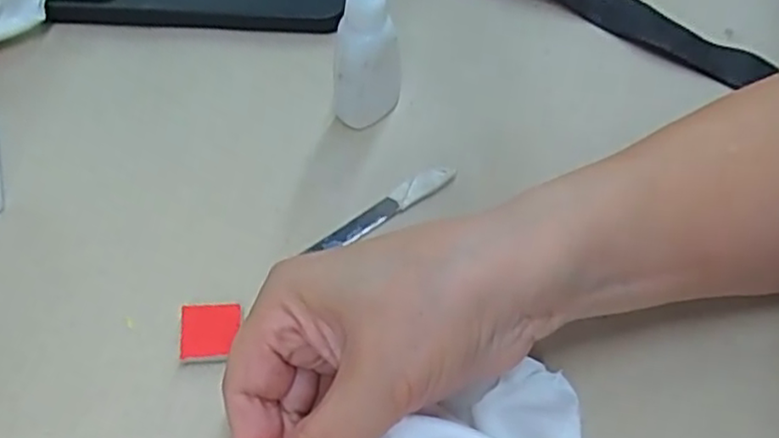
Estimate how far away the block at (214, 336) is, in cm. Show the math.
Opposite edges: (180, 323), (240, 323)
Real size ≈ 2.4 cm
Size in the image = 240 − 180 = 60 px
Focal length ≈ 680 px
Distance from the camera = focal length × real size / size in the image = 680 × 2.4 / 60 = 27.2 cm
